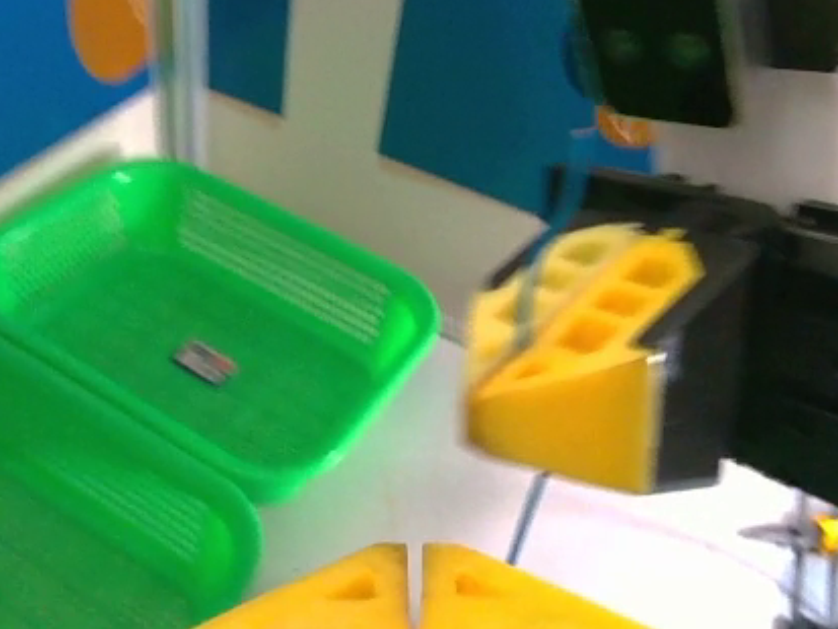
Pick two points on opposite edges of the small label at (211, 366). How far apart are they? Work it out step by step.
Physical size ≈ 5.4 cm
Endpoints: (182, 349), (230, 377)
Size in the image = √((230 - 182)² + (377 - 349)²) = 56 px
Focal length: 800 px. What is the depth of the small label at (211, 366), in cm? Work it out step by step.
Distance from the camera = focal length × physical size / size in the image = 800 × 5.4 / 56 = 77.1 cm
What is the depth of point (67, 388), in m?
0.583
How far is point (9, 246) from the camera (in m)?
0.697
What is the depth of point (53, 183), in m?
0.767
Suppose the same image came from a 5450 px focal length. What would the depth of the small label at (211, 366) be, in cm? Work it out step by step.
Distance from the camera = focal length × physical size / size in the image = 5450 × 5.4 / 56 = 525.5 cm
